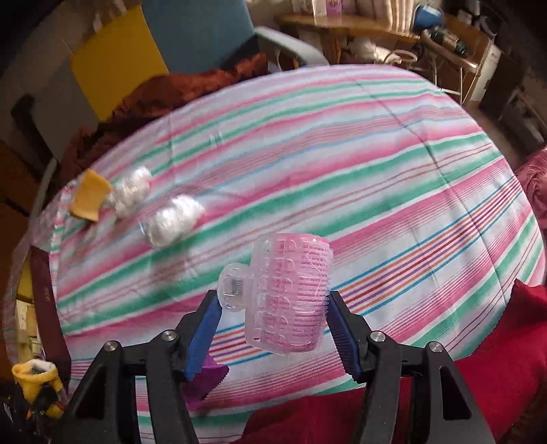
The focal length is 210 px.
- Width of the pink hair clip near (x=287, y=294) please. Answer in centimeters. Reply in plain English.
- Edge to edge, the pink hair clip near (x=287, y=294) spans 6.3 centimeters.
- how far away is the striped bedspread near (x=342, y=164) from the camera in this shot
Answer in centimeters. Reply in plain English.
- The striped bedspread near (x=342, y=164) lies at roughly 21.5 centimeters from the camera.
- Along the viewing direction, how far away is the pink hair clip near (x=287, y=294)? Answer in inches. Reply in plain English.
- The distance from the camera to the pink hair clip near (x=287, y=294) is 4.3 inches.
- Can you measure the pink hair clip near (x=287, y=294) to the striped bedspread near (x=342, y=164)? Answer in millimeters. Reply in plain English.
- A string stretched from the pink hair clip near (x=287, y=294) to the striped bedspread near (x=342, y=164) would measure 169 millimeters.
